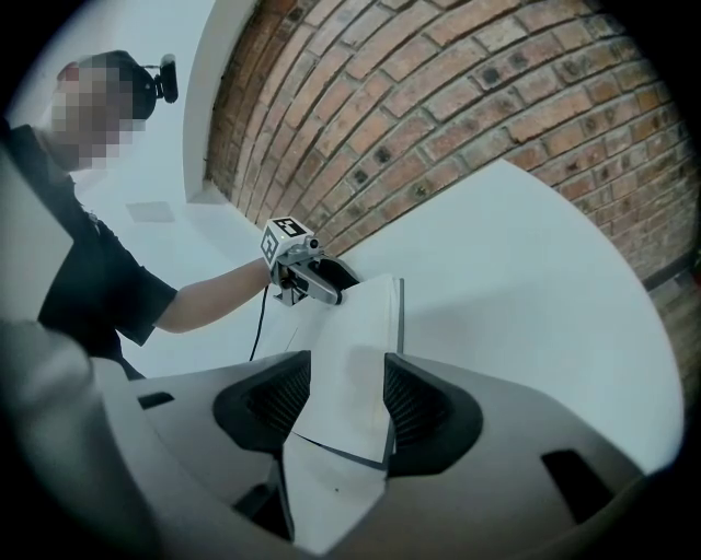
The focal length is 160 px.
Does the gap between the lens and the point at [292, 392] exceed 0.05 metres?
(1) No (2) Yes
=> 2
If you stretched a string from the point at [366, 176] straight to the point at [426, 161], how long would it be?
(1) 0.10 metres (2) 0.15 metres
=> 2
Range to the point at [440, 137]?
(1) 0.26 metres (2) 0.18 metres (3) 0.36 metres (4) 0.51 metres
=> 1
